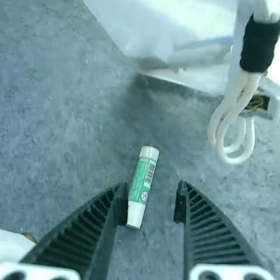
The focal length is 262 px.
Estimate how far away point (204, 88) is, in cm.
31.9
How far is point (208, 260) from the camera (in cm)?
8.1
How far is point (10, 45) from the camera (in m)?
0.415
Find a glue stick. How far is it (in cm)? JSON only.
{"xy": [143, 185], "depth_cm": 25.4}
